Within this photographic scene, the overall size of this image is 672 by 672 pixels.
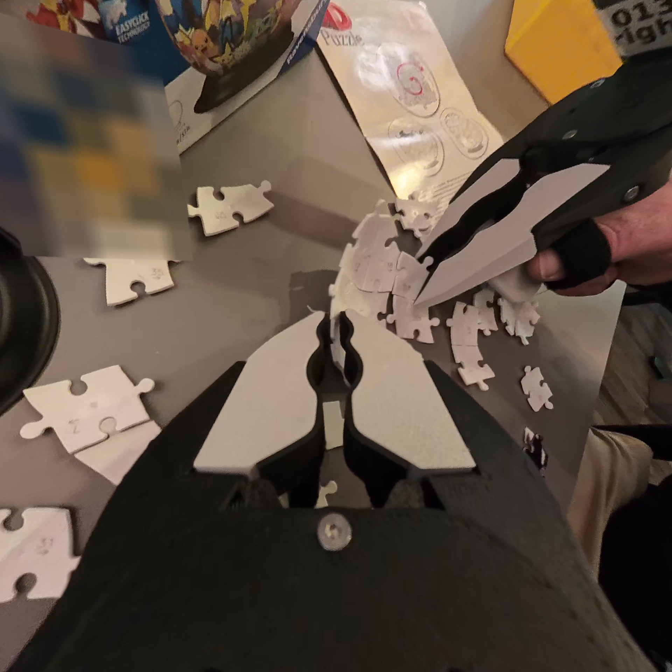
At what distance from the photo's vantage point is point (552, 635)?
3.9 cm

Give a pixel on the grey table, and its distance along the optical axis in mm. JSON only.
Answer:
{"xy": [291, 163], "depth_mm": 168}

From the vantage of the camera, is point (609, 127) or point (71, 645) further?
point (609, 127)

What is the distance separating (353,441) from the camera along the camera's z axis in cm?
6.9

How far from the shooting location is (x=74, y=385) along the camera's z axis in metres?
0.11

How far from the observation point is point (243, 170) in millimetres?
154

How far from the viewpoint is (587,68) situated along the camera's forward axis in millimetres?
290

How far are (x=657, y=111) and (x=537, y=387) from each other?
173 mm

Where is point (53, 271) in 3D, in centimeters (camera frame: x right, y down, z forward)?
(-11.2, -2.6, 11.2)

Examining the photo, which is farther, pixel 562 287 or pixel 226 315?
pixel 562 287

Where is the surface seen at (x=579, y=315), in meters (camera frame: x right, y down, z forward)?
(0.237, -0.020, 0.274)

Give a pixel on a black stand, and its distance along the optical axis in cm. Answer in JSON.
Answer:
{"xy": [21, 327], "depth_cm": 9.9}

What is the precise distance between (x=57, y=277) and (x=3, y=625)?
118 mm

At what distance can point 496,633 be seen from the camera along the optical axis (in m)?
0.04

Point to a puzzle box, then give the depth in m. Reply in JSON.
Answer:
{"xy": [225, 47], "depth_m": 0.119}

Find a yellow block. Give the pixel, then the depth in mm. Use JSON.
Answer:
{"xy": [556, 43], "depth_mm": 281}

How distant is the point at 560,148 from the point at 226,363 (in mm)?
205

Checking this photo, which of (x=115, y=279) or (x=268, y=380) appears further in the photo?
(x=115, y=279)

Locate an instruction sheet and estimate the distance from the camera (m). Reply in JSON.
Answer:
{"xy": [403, 94], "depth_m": 0.221}

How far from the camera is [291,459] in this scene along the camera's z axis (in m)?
0.07

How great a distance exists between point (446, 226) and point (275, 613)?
185 millimetres

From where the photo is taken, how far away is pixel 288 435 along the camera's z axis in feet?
0.23
